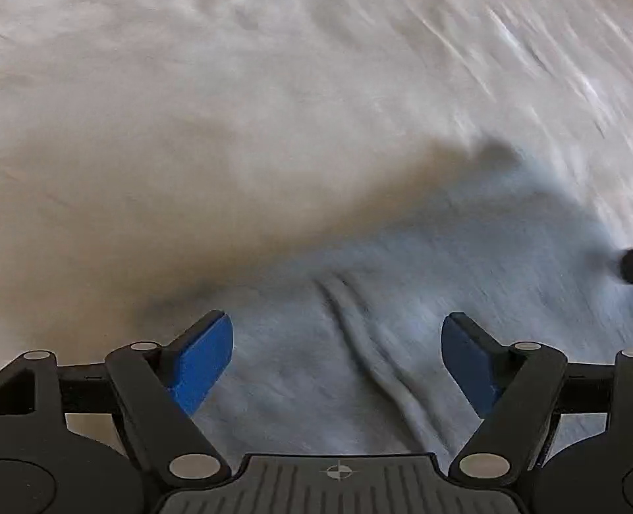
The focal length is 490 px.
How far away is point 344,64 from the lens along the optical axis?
316 millimetres

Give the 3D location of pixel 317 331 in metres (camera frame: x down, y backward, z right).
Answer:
(0.032, -0.208, 0.000)

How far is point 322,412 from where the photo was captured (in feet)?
0.617

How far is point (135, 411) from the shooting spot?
0.078 m

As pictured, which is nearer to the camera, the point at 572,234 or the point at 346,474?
the point at 346,474

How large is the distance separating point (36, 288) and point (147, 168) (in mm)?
85

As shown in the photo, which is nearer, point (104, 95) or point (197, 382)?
point (197, 382)

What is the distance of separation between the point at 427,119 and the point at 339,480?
10.48 inches

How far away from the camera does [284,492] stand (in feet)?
0.203

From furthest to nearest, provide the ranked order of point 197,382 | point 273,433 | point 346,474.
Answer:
1. point 273,433
2. point 197,382
3. point 346,474

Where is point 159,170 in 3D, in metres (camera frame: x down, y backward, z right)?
(-0.043, -0.241, -0.081)

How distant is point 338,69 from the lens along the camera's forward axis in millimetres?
312

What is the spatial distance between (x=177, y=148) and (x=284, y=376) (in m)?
0.134

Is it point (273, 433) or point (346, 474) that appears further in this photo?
point (273, 433)

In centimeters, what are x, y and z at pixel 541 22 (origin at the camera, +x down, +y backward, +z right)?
(-23.2, -41.6, 22.4)

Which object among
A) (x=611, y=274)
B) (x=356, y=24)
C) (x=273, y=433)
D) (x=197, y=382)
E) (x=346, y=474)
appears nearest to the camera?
(x=346, y=474)

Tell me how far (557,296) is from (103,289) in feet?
0.719

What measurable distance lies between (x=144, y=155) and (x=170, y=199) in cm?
3.4

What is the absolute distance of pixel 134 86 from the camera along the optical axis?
0.899ft

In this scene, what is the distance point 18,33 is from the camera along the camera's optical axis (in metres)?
0.297

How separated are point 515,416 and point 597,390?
0.083ft

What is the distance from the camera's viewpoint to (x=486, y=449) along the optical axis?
0.225ft

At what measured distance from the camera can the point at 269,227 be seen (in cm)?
23.3
